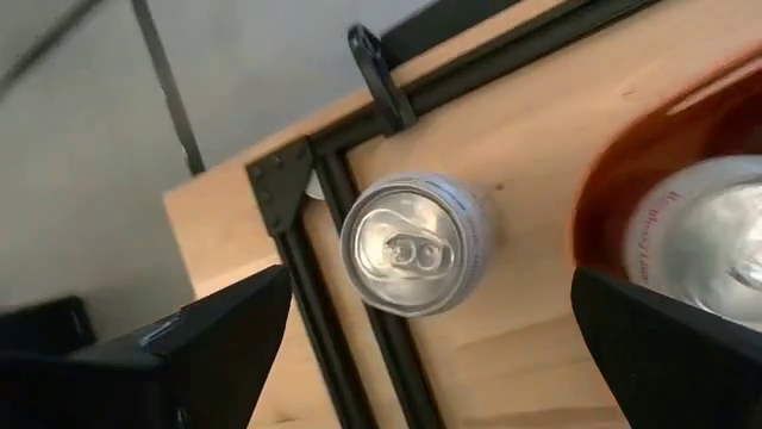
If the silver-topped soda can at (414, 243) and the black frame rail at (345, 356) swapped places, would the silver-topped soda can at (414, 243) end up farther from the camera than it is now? yes
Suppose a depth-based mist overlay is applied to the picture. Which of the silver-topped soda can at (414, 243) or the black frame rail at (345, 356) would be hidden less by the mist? the silver-topped soda can
